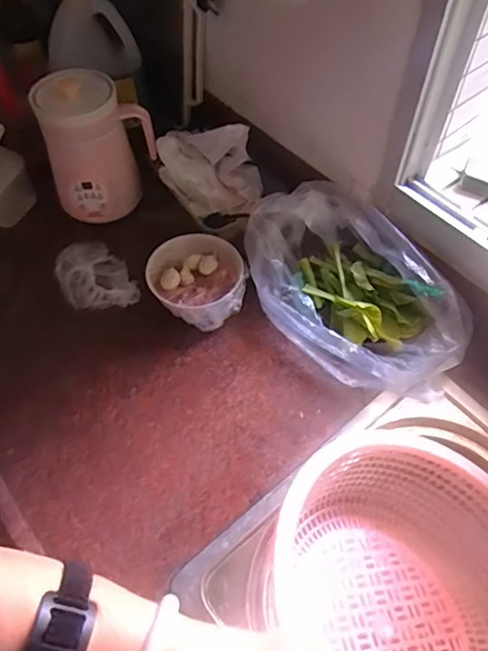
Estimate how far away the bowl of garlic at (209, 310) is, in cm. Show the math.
Opposite edges: (145, 277), (247, 277)
Real size ≈ 13.6 cm
Apparent size = 247 - 145 = 102 px
Focal length ≈ 530 px
Distance from the camera = focal length × real size / apparent size = 530 × 13.6 / 102 = 70.7 cm
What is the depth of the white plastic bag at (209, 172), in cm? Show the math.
Opposite edges: (159, 171), (259, 172)
Real size ≈ 14.2 cm
Apparent size = √((259 - 159)² + (172 - 171)²) = 100 px
Distance from the camera = focal length × real size / apparent size = 530 × 14.2 / 100 = 75.3 cm
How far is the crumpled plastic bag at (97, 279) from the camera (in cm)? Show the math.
Opposite edges: (57, 282), (136, 282)
Real size ≈ 10.6 cm
Apparent size = 136 - 57 = 79 px
Distance from the camera = focal length × real size / apparent size = 530 × 10.6 / 79 = 71.1 cm
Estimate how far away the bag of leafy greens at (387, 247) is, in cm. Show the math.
Opposite edges: (252, 211), (439, 386)
Real size ≈ 32.2 cm
Apparent size = √((439 - 252)² + (386 - 211)²) = 256 px
Distance from the camera = focal length × real size / apparent size = 530 × 32.2 / 256 = 66.7 cm
